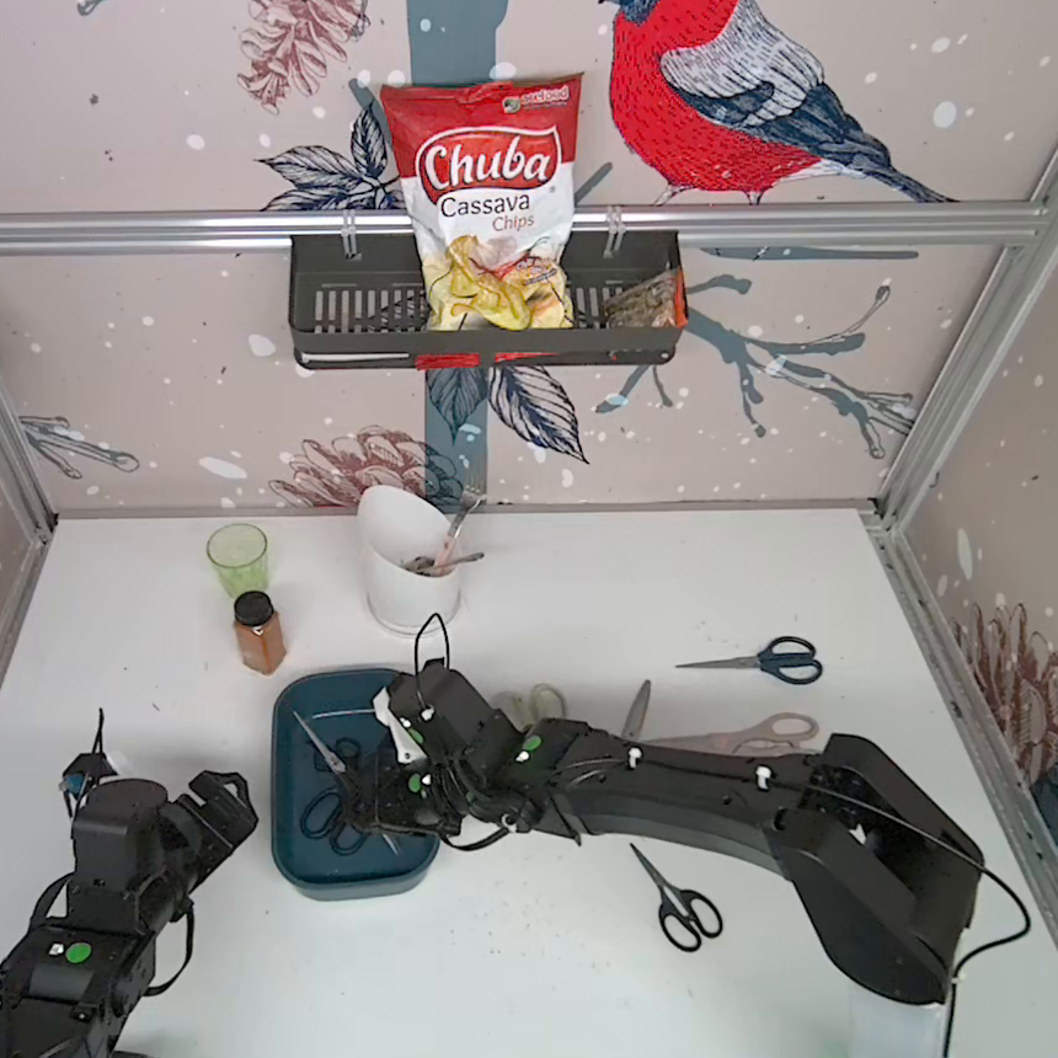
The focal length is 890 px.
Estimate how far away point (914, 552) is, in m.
1.241
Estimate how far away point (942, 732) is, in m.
1.016
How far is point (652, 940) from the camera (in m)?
0.867
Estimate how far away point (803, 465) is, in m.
1.237
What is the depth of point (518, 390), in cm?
115.9
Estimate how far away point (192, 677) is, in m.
1.075
